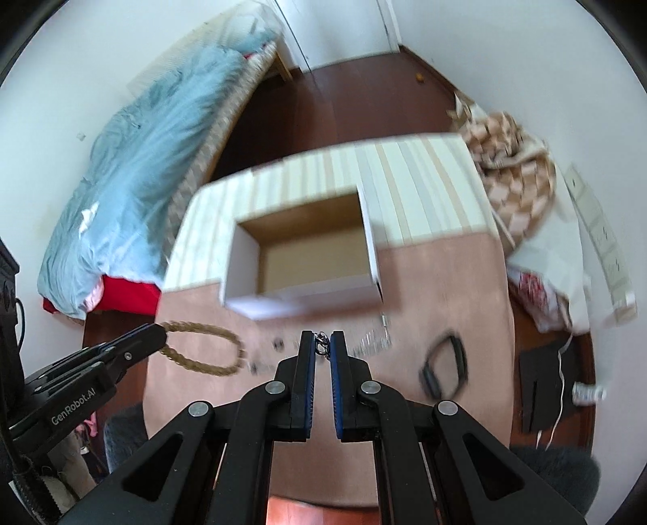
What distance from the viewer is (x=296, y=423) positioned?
6.3cm

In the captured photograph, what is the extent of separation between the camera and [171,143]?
0.529 meters

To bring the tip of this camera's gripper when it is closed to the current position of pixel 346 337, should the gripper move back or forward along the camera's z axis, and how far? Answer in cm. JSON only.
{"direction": "forward", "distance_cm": 15.8}

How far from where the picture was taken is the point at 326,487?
214mm

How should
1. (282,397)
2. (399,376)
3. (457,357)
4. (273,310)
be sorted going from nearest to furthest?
(282,397) → (457,357) → (399,376) → (273,310)

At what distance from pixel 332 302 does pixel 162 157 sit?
1.911 feet

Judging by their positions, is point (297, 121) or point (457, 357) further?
point (297, 121)

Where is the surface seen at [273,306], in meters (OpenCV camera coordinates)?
(-0.057, 0.038, 0.292)

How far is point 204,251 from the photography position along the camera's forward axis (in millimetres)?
429

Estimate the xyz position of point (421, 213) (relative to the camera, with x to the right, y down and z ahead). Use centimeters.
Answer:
(13.8, -8.5, 31.9)

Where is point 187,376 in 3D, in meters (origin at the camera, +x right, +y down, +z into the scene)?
(-0.215, 0.164, 0.334)

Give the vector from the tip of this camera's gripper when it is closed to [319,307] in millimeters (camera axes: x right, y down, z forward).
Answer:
(-4, 4, 175)

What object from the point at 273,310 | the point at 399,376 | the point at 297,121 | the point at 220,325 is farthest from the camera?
the point at 297,121

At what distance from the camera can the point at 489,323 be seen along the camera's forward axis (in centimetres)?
23.5

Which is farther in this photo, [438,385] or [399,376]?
[399,376]

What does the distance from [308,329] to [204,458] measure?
10.28 inches

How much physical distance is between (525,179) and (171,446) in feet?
2.697

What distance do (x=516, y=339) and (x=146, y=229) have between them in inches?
39.67

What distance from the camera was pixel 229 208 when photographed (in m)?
0.456

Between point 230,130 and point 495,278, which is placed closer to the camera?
point 495,278

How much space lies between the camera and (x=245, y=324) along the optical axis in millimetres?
338

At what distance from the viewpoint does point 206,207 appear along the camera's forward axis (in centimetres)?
48.8

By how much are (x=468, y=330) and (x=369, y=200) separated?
0.751ft

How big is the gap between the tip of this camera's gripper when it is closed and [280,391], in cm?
5.7

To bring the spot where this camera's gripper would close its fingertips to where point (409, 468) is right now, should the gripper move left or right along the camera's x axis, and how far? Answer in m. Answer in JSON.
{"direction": "right", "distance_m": 0.018}

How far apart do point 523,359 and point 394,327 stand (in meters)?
0.582

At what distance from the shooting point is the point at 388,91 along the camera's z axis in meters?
1.218
